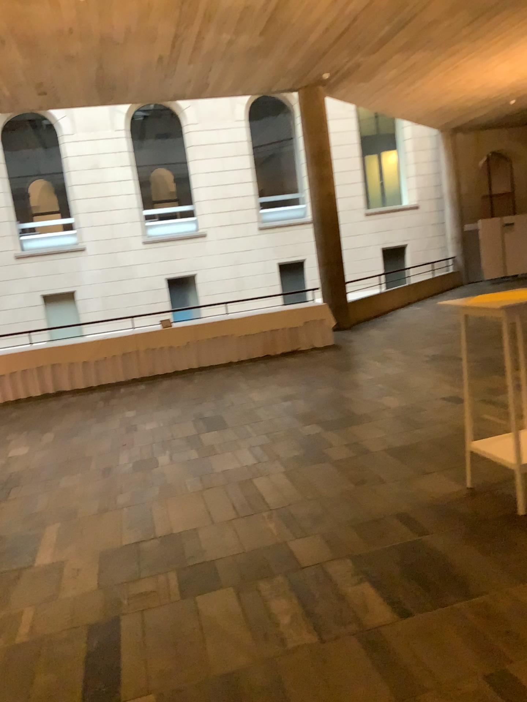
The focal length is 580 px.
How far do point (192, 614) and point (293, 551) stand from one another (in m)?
0.67

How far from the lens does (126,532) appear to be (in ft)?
11.9

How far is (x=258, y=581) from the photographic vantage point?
2.86m

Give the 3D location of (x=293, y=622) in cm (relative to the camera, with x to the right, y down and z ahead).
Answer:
(14, 120, 251)

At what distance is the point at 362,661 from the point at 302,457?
2.31 m

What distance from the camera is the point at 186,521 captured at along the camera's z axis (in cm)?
366

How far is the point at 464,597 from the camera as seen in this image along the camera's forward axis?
2508 mm

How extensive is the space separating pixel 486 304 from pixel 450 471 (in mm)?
1216

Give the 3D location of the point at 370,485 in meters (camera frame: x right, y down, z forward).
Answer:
(0.71, 0.93, 3.81)

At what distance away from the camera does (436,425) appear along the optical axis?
474cm

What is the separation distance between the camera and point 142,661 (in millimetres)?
2404

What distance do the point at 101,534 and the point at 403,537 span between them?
6.03 ft

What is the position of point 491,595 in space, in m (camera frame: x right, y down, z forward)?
(0.98, 1.08, 2.50)

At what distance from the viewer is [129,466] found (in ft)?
16.0

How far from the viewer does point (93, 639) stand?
2594mm

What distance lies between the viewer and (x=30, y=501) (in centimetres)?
435
